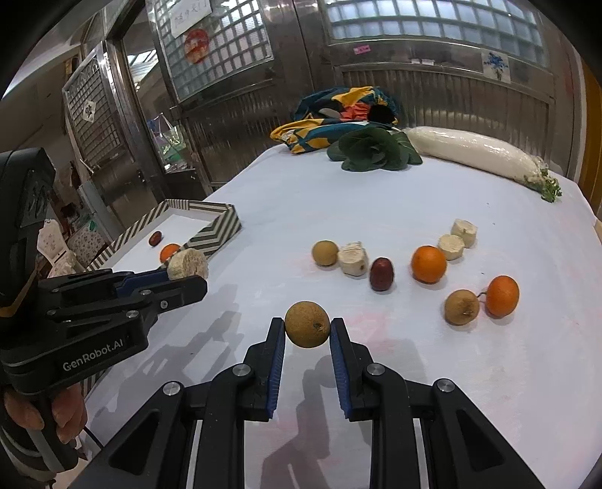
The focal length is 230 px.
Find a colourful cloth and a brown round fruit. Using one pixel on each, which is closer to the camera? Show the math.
Colourful cloth: at (320, 124), depth ≈ 47.5 cm
Brown round fruit: at (306, 319), depth ≈ 11.3 cm
Compare the depths: 11.3 < 47.5
Closer: brown round fruit
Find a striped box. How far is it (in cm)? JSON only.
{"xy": [224, 226], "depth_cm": 28.1}
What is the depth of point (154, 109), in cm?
128.2
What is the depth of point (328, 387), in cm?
14.0
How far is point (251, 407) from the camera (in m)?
0.064
